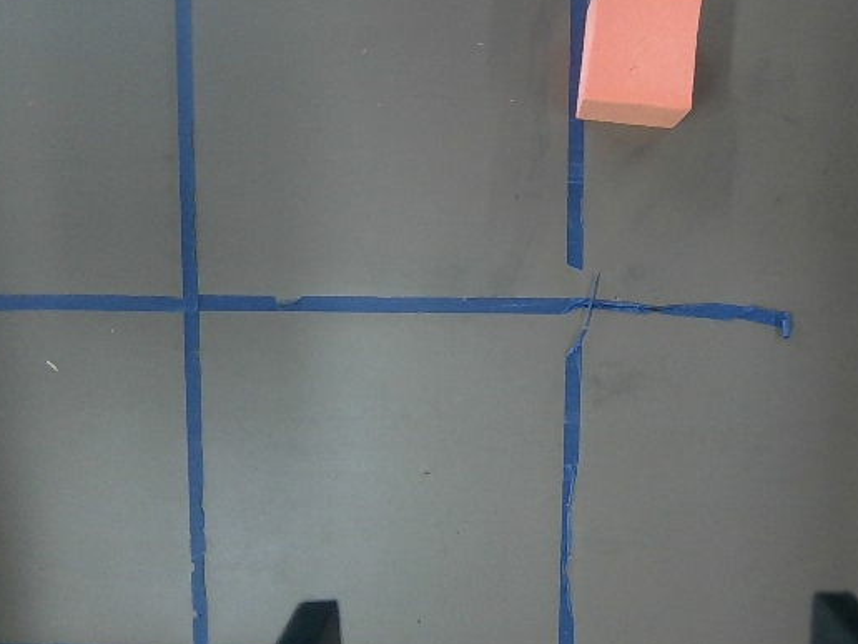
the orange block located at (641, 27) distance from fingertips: 34.1 centimetres.
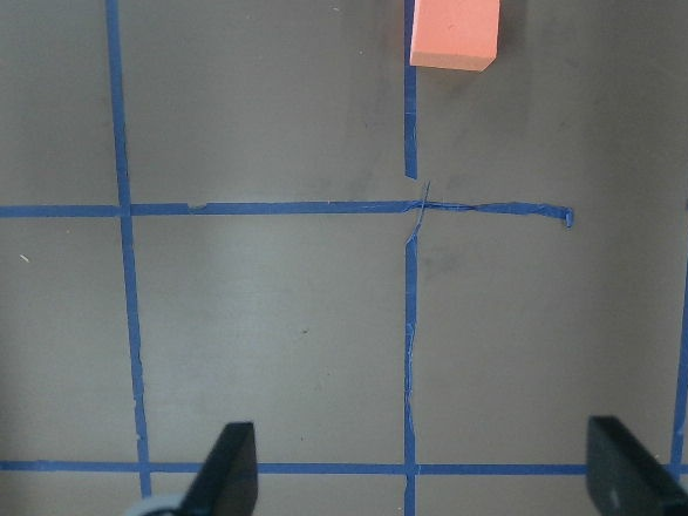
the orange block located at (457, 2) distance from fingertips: 31.5 centimetres.
